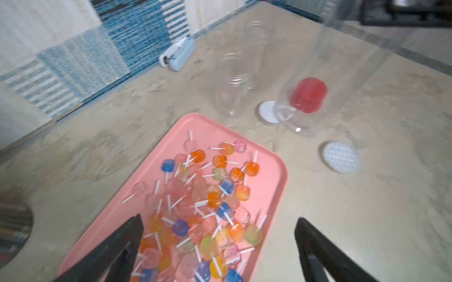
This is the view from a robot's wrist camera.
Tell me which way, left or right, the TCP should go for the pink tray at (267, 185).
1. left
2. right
2
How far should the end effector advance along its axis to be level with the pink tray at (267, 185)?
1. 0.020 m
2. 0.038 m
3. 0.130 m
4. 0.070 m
3
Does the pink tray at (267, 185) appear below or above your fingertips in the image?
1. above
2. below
1
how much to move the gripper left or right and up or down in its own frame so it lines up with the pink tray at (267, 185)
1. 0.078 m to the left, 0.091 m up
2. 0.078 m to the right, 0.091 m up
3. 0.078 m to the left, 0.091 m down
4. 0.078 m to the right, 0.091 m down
4
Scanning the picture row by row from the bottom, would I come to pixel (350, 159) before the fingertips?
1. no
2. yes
1
